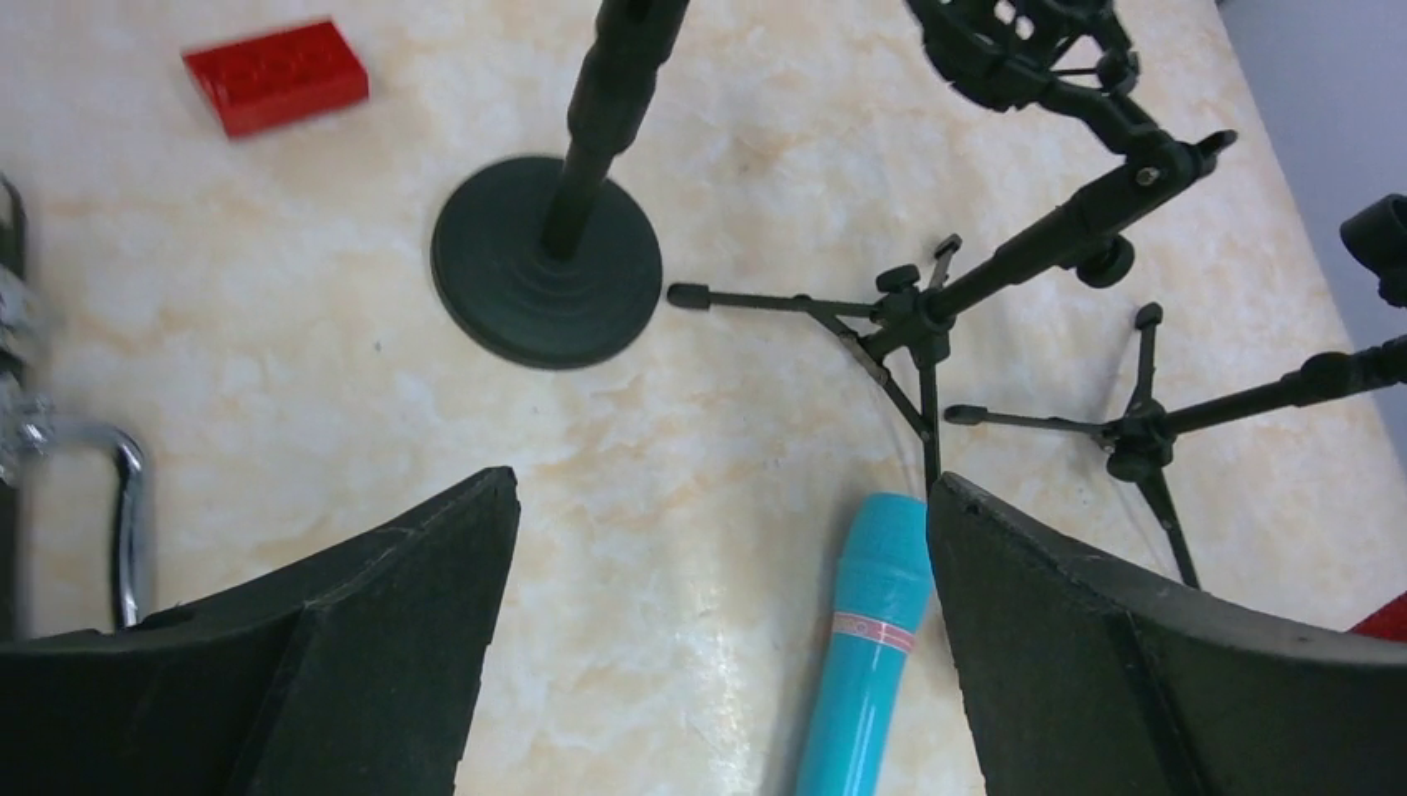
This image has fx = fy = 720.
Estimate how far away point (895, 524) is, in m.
0.34
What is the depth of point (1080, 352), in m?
0.48
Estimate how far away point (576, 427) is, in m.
0.34
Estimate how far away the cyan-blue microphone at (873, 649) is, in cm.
32.4
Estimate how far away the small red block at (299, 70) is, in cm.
29.5
